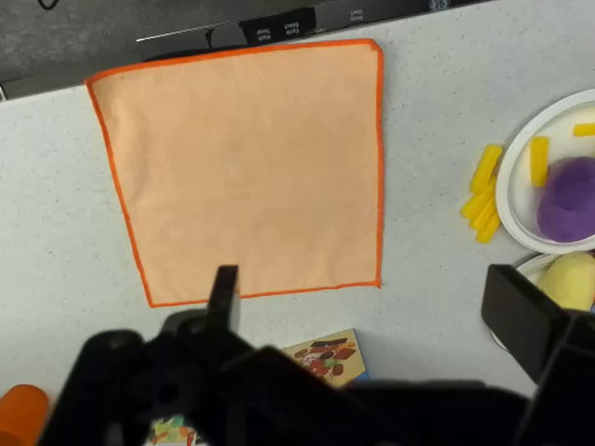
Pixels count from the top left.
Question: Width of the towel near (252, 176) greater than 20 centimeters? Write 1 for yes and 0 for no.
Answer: 1

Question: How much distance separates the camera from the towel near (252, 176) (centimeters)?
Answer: 47.8

